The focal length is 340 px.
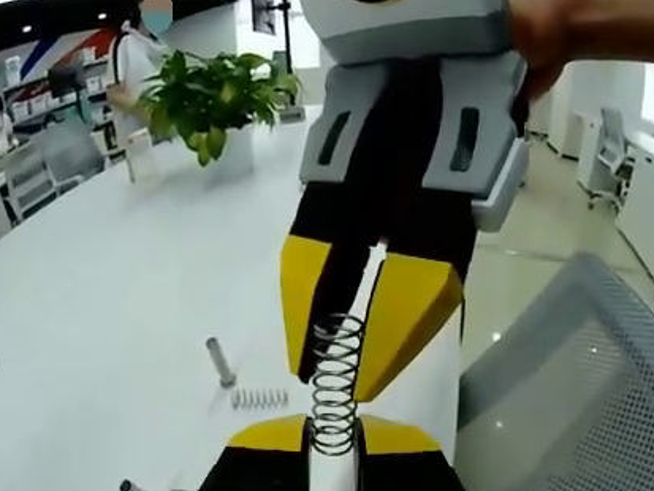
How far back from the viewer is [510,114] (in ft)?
0.306

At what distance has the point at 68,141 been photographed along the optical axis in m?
1.736

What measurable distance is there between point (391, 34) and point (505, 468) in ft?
1.057

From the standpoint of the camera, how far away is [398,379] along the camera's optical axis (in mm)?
293

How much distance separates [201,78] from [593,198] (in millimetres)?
3305

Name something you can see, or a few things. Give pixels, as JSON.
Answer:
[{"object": "mesh chair", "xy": [600, 409]}]

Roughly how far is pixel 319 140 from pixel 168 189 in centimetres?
76.1

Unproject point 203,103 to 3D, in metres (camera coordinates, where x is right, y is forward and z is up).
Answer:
(-0.265, 0.641, 0.305)

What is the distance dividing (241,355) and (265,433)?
258 mm

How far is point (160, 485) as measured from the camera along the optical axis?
0.653 feet

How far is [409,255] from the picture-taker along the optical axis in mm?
96

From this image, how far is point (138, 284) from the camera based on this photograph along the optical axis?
441 mm

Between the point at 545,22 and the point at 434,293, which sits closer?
the point at 434,293

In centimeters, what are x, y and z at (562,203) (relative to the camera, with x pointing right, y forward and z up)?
(210.3, 245.5, 40.7)

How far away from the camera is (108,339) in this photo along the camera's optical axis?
34.4 centimetres

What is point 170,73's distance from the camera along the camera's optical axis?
659mm

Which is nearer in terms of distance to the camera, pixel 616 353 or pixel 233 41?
pixel 616 353
